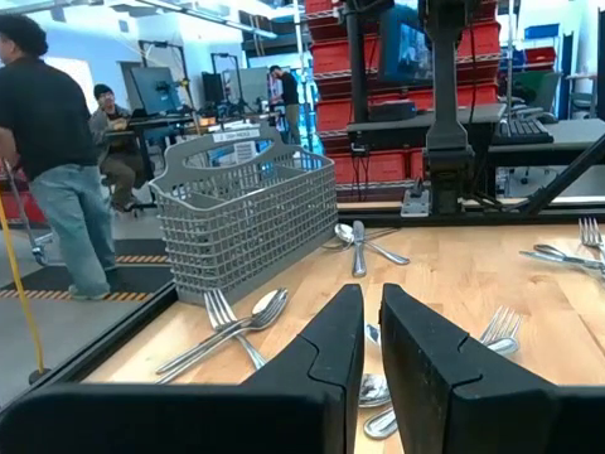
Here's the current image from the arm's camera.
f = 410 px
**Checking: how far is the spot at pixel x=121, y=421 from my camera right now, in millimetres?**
Depth: 37mm.

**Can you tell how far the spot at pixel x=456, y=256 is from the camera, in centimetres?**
Its depth is about 59.3cm.

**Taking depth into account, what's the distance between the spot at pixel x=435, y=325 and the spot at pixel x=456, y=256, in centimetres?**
Estimated: 55.7cm.

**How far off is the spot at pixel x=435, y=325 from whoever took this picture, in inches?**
The depth is 3.0in.

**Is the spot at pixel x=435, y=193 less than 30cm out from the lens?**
Nope.

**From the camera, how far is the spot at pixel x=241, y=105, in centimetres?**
It's about 472.9cm away.

